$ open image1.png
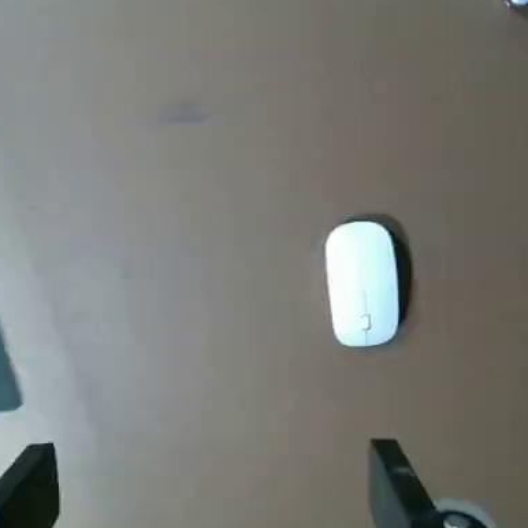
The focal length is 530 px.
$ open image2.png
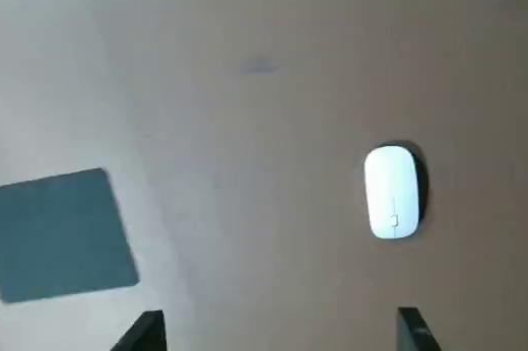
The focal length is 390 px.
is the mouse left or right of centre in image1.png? right
